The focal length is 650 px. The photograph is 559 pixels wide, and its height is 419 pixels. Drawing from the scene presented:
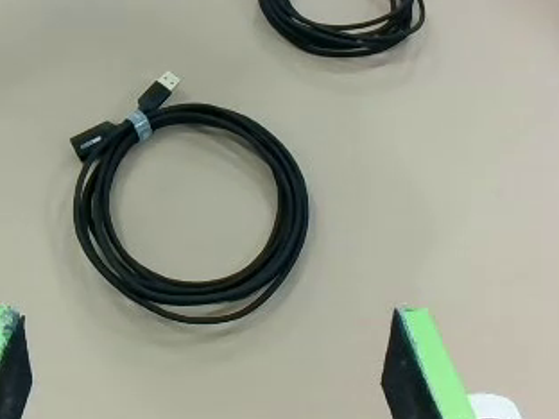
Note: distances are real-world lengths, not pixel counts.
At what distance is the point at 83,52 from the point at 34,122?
0.235 ft

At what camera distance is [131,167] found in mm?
432

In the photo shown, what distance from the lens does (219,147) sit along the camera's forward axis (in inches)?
17.64

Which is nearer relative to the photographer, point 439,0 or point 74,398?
point 74,398

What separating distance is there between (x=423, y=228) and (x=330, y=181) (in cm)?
7.2

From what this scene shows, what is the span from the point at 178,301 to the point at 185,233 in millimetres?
49

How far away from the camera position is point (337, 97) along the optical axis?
48.2cm

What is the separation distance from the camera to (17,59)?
45.9cm

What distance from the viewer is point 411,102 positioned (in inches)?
19.24

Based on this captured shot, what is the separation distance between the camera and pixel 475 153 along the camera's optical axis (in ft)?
1.563

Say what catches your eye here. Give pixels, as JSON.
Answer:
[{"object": "cables", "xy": [292, 217]}]

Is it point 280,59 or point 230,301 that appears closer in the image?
point 230,301

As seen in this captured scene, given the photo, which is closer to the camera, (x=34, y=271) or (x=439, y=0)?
(x=34, y=271)

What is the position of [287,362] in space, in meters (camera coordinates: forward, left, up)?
(0.389, -0.006, -0.093)

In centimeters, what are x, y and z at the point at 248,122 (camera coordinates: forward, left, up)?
(44.3, 2.1, 6.0)

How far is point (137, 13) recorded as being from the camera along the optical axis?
0.494 metres

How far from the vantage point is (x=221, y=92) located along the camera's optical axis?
46.9 cm

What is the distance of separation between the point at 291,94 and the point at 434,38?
14.2 cm
